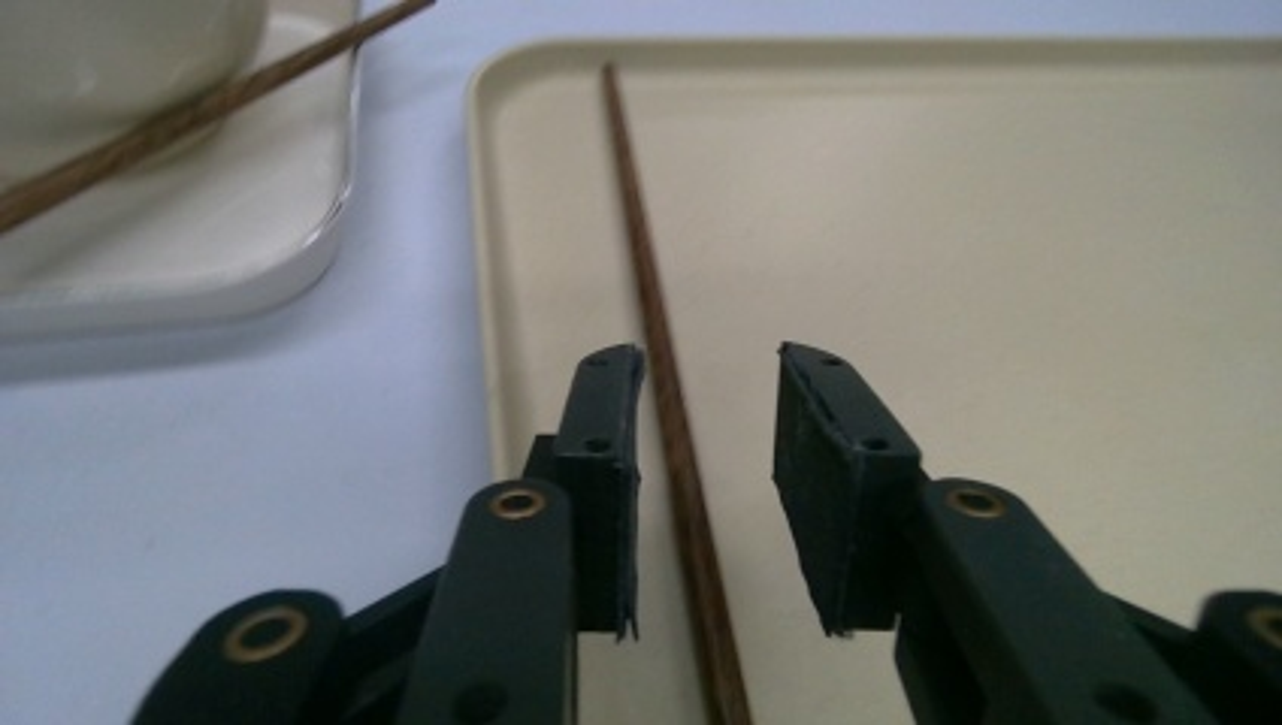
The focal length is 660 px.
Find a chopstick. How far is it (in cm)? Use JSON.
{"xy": [40, 191], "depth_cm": 13.0}
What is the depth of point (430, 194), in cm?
17.7
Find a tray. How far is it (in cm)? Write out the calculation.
Position in the image: (195, 243)
Opposite edges: (20, 334), (348, 159)
Size in pixels = √((348 - 20)² + (334 - 159)²) = 372 px
Actual size ≈ 8.1 cm
Depth = focal length × actual size / size in pixels = 660 × 8.1 / 372 = 14.4 cm
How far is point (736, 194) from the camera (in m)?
0.186
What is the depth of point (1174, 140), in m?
0.231
